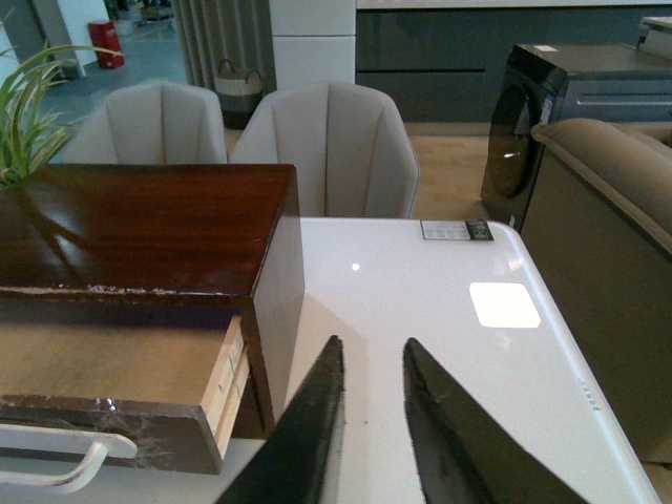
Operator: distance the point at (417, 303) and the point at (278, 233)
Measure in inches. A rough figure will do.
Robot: 12
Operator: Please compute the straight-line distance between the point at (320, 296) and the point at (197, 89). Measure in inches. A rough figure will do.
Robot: 31
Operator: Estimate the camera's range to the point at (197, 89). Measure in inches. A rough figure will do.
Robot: 45
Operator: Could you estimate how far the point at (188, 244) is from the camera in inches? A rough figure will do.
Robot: 15
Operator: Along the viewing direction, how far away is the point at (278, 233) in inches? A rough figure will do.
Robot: 17
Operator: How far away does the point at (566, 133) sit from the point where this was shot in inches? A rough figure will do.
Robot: 57
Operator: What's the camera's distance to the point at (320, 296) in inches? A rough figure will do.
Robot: 26
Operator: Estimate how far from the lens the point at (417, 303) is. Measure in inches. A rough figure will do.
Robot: 26
